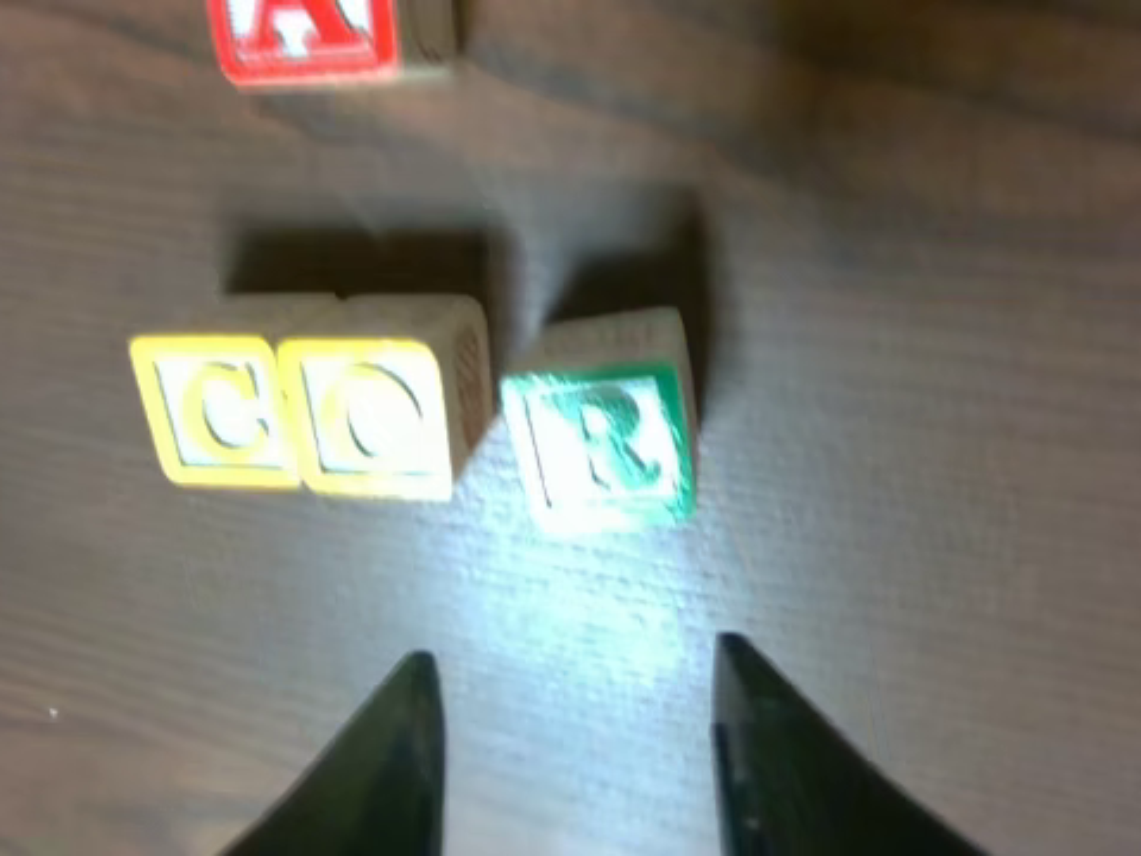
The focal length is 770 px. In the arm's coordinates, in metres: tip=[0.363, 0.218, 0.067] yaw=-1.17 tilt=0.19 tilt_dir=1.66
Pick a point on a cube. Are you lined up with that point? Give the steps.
Cube: pixel (386, 376)
Going straight down, the gripper lands at: (602, 533)
Offset right in the image ≈ -0.038 m
Offset up in the image ≈ 0.025 m
Image right, in the arm's axes = (cos(yaw), sin(yaw)) = (cos(-1.17), sin(-1.17)) = (0.390, -0.921)
Image up, in the arm's axes = (-sin(yaw), cos(yaw)) = (0.921, 0.390)
Move = offset right · image right + offset up · image up = -0.038 · (0.390, -0.921) + 0.025 · (0.921, 0.390) = (0.008, 0.045) m
New position = tip + move = (0.363, 0.218) + (0.008, 0.045) = (0.371, 0.263) m
Length of the move = √(0.008² + 0.045²) = 0.046 m
Lined up (within 0.02 m)? 0.046 ≥ 0.02, so no
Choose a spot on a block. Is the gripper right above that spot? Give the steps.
Block: pixel (597, 393)
Going straight down, the gripper lands at: (602, 533)
Offset right in the image ≈ -0.001 m
Offset up in the image ≈ 0.026 m
Image right, in the arm's axes = (cos(yaw), sin(yaw)) = (cos(-1.17), sin(-1.17)) = (0.390, -0.921)
Image up, in the arm's axes = (-sin(yaw), cos(yaw)) = (0.921, 0.390)
Move = offset right · image right + offset up · image up = -0.001 · (0.390, -0.921) + 0.026 · (0.921, 0.390) = (0.024, 0.011) m
New position = tip + move = (0.363, 0.218) + (0.024, 0.011) = (0.387, 0.229) m
Length of the move = √(0.024² + 0.011²) = 0.026 m
Lined up (within 0.02 m)? 0.026 ≥ 0.02, so no
